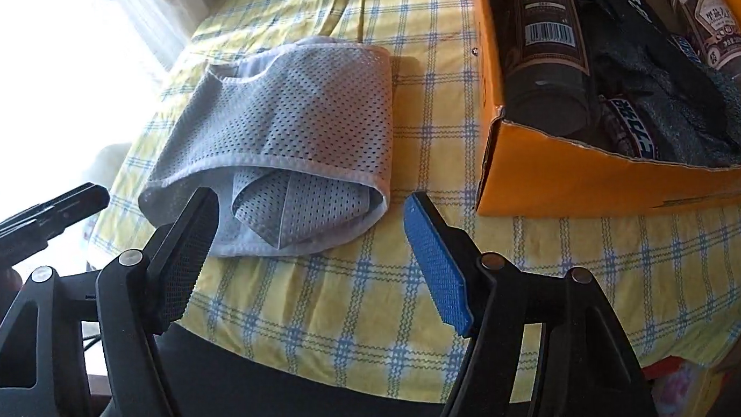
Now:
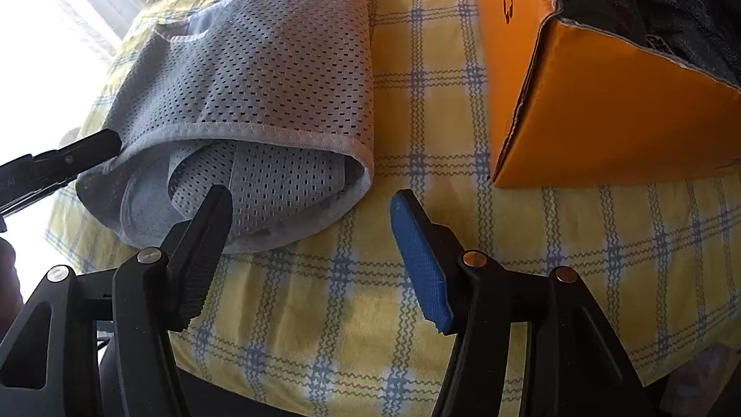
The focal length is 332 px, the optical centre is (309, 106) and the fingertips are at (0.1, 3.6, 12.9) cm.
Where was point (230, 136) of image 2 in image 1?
[288, 167]
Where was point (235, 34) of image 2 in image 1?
[289, 86]
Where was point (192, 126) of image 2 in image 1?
[257, 156]
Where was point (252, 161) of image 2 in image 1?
[301, 188]
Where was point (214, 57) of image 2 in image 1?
[272, 104]
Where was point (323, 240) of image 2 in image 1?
[351, 248]
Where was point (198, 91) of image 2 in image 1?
[260, 130]
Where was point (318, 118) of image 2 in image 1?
[352, 159]
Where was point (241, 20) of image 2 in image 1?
[294, 75]
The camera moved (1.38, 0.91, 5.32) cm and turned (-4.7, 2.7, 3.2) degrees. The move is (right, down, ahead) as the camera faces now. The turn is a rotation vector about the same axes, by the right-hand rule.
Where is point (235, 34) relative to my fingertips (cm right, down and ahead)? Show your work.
Match in image 1: (289, 86)
Lens distortion: too large to triangulate
Estimated depth ~ 16.7 cm
Right of the camera ~ -3.9 cm
Down from the camera ~ -3.8 cm
From the fingertips = (right, down, depth) - fingertips = (-3.9, -3.8, 16.7) - (0.1, 3.6, 12.9) = (-4.0, -7.4, 3.8) cm
Between the fingers? no
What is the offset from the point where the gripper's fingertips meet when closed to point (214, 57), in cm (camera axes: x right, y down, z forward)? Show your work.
Match in image 1: (272, 104)
Lens distortion: too large to triangulate
Estimated depth ~ 15.9 cm
Right of the camera ~ -4.7 cm
Down from the camera ~ -2.4 cm
From the fingertips = (right, down, depth) - fingertips = (-4.7, -2.4, 15.9) - (0.1, 3.6, 12.9) = (-4.8, -6.0, 3.0) cm
Between the fingers? no
